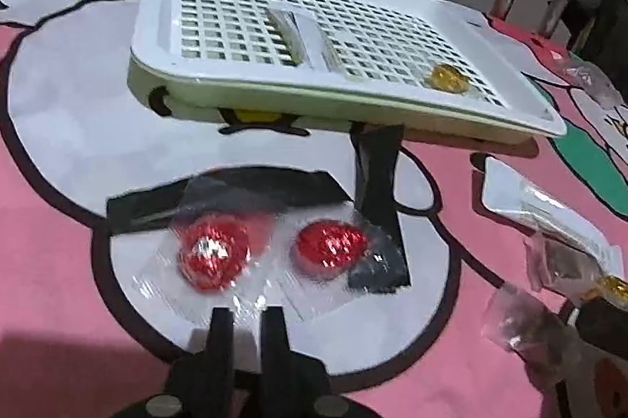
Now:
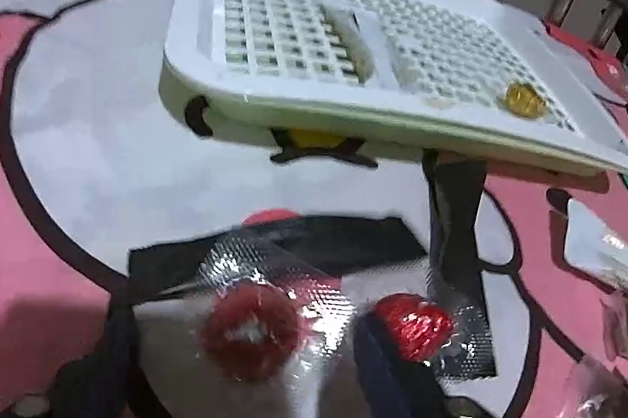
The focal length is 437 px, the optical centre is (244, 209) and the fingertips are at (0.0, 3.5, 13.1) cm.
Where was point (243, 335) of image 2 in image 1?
[197, 254]
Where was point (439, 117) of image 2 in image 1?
[362, 90]
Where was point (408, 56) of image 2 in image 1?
[341, 47]
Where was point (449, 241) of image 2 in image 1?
[368, 187]
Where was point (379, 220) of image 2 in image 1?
[309, 173]
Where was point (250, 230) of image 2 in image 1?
[200, 179]
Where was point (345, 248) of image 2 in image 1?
[280, 193]
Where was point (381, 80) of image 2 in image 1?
[312, 64]
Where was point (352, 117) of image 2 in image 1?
[285, 92]
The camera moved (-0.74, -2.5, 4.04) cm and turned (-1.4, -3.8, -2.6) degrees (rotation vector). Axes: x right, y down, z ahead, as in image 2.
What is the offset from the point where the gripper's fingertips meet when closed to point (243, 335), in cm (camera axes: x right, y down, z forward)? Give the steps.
In image 1: (197, 254)
Lens distortion: small
Without the rotation = (197, 254) rotated by (1.4, 3.8, 2.6) degrees = (224, 242)
Disparity in y = 242 − 335 = -93 px
Pixels from centre = 242 − 209 = 33 px
Depth = (focal length × move down − pixels from centre × move ahead) / disparity = (437 × (-2.5) − 33 × 4.04) / (-93) = (-1092.5 − 133.32) / (-93) = -1225.82 / (-93) = 13.2 cm
Right of the camera = (x − centre x) × depth / focal length = (243 − 244) × 13.2 / 437 = 0.0 cm
Down from the camera = (y − centre y) × depth / focal length = (335 − 209) × 13.2 / 437 = 3.8 cm
Offset = (right, down, depth) − fingertips = (0.0, 3.8, 13.2) − (0.0, 3.5, 13.1) = (0.0, 0.3, 0.1) cm
Would closing now pinch that exact spot? yes
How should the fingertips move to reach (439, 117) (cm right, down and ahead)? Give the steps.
In image 1: (362, 90)
Lens distortion: too large to triangulate
Estimated depth ≈ 16.7 cm
Right of the camera ≈ 8.2 cm
Down from the camera ≈ -3.9 cm
Offset = (right, down, depth) − fingertips = (8.2, -3.9, 16.7) − (0.0, 3.5, 13.1) = (8.2, -7.4, 3.6) cm
Would closing now pinch that exact spot? no
